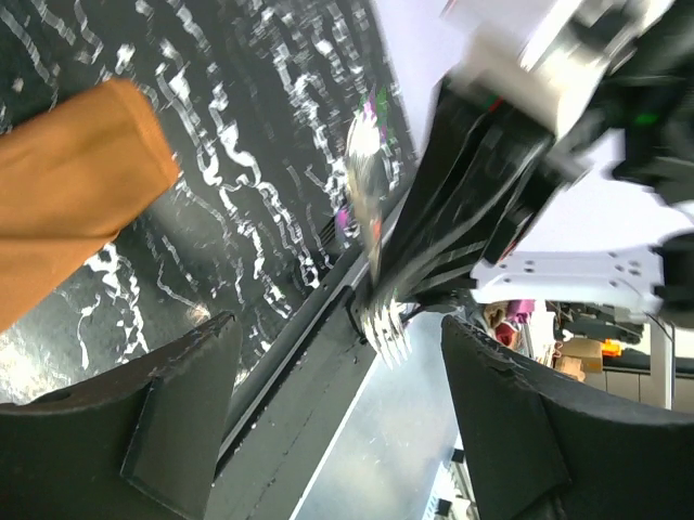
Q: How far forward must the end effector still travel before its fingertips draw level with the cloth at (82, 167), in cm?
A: 14.6cm.
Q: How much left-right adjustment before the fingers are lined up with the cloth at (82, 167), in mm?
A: 175mm to the left.
